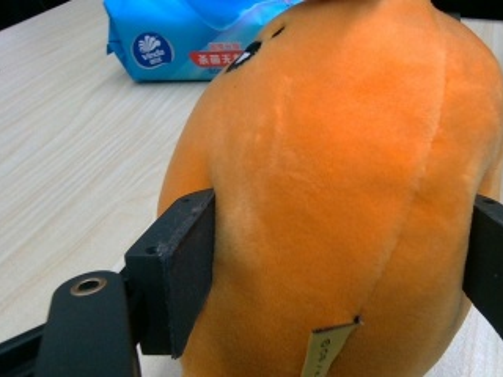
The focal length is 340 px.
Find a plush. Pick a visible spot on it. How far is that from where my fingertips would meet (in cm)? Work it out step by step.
Where the fingertips would meet: at (330, 211), depth: about 11.4 cm
Plush: at (341, 140), depth: about 6.9 cm
Forward = object depth - fingertip depth = 6.9 - 11.4 = -4.5 cm
Right of the fingertips: about -0.1 cm
Down from the fingertips: about -1.7 cm
Total distance = sqrt(forward^2 + right^2 + down^2) = sqrt((-4.5)^2 + (-0.1)^2 + (-1.7)^2) = 4.8 cm
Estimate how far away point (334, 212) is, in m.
0.070
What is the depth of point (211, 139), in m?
0.089
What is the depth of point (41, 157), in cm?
24.3
